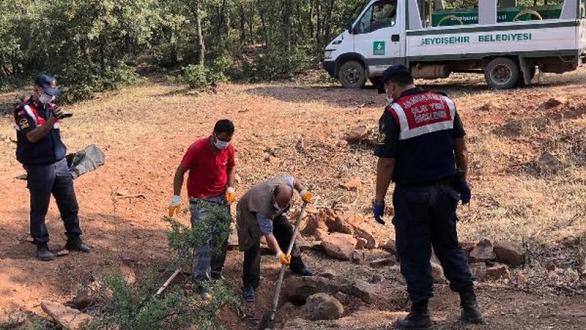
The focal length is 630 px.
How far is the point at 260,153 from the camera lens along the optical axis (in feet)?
33.4

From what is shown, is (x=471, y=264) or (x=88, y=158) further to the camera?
(x=88, y=158)

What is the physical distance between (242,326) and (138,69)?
1924 centimetres

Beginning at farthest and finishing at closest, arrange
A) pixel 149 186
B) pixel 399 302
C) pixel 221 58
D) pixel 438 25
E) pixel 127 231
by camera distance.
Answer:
pixel 221 58, pixel 438 25, pixel 149 186, pixel 127 231, pixel 399 302

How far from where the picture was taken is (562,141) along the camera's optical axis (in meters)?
9.12

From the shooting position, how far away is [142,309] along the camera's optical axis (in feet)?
11.6

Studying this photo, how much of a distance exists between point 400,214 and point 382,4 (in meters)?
10.3

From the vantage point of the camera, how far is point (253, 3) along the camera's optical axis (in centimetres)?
2291

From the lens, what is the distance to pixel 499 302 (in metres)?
4.92

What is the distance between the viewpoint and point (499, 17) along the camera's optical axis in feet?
42.8

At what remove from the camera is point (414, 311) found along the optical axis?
4176mm

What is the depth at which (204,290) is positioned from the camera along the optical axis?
4.70 m

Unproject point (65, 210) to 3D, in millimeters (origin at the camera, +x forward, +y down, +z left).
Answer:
(5938, 429, 2129)

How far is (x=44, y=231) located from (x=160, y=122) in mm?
6865

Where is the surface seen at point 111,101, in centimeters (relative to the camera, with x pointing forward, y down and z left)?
(1599, -161, 457)

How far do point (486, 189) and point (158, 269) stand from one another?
4.58 metres

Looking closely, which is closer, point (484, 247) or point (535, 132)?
point (484, 247)

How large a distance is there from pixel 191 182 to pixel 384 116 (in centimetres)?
202

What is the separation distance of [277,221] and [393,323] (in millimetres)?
1527

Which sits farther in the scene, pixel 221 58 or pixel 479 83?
pixel 221 58

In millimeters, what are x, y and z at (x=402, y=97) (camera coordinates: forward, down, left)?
(4062, -432, -704)

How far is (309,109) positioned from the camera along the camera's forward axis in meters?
12.3

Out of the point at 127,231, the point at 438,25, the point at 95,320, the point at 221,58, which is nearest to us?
the point at 95,320
